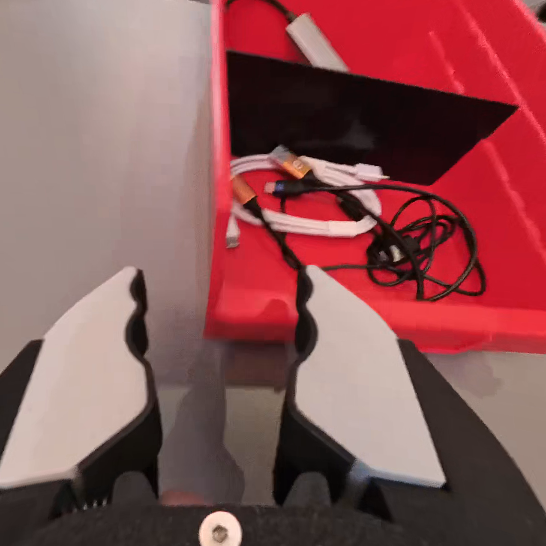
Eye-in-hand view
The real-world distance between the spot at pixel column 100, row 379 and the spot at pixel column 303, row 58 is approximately 34cm.
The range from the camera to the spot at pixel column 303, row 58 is 33cm.
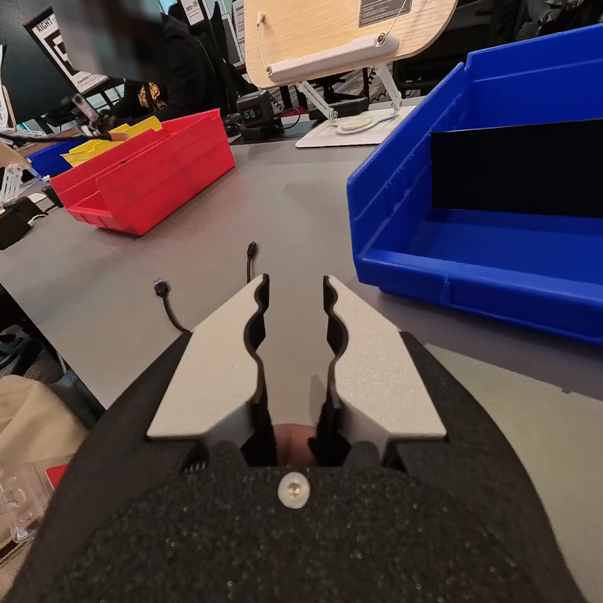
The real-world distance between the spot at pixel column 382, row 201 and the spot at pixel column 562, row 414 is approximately 17cm.
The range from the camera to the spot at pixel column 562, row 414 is 14cm.
